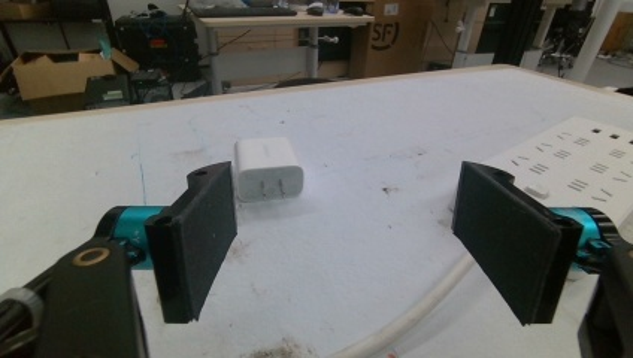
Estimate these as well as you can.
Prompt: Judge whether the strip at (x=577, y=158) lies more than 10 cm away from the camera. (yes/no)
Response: yes

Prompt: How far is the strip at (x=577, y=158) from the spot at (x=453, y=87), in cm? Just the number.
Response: 28.0

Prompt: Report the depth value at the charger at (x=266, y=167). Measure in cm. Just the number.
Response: 22.3

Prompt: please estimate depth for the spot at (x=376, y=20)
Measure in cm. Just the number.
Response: 247.0

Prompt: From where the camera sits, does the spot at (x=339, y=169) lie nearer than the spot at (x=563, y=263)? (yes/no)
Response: no

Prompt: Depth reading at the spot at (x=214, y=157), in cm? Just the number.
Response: 29.1

